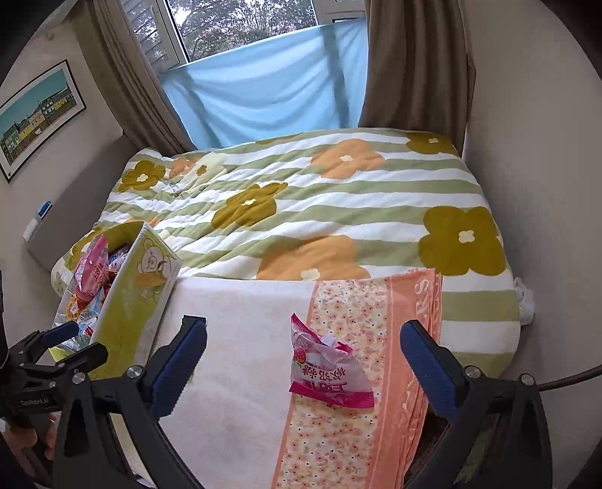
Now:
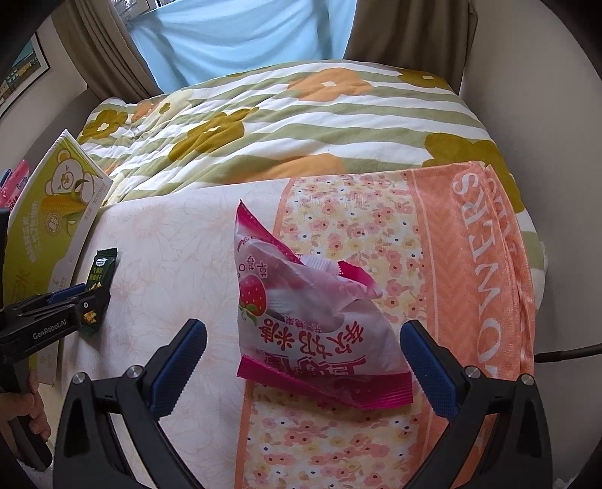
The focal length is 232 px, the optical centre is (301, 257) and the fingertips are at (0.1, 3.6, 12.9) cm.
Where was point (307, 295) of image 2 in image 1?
[323, 355]
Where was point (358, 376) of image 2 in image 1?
[345, 391]
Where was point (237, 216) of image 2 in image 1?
[291, 319]
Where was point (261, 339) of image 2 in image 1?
[302, 373]
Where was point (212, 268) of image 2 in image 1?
[276, 336]
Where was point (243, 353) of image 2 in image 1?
[294, 380]
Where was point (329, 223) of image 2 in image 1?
[337, 315]
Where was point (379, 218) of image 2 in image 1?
[364, 312]
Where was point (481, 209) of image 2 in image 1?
[425, 306]
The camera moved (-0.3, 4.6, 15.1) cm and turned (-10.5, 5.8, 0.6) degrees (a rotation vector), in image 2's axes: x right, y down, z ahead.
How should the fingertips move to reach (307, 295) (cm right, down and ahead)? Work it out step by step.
In image 1: (323, 355)
Lens distortion: too large to triangulate
Estimated depth ~ 10.0 cm
Right of the camera = (x - centre x) * depth / focal length = (307 - 301) * 10.0 / 232 = 0.3 cm
Down from the camera = (y - centre y) * depth / focal length = (295 - 257) * 10.0 / 232 = 1.6 cm
Offset = (right, down, depth) - fingertips = (0.3, 1.6, 10.0) - (0.1, 3.6, 12.9) = (0.2, -2.0, -2.9) cm
Between the fingers? no
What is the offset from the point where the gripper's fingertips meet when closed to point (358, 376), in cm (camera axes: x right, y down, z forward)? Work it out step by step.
In image 1: (345, 391)
Lens distortion: too large to triangulate
Estimated depth ~ 11.0 cm
Right of the camera ~ 3.0 cm
Down from the camera ~ 6.4 cm
Offset = (right, down, depth) - fingertips = (3.0, 6.4, 11.0) - (0.1, 3.6, 12.9) = (2.9, 2.8, -1.9) cm
Between the fingers? no
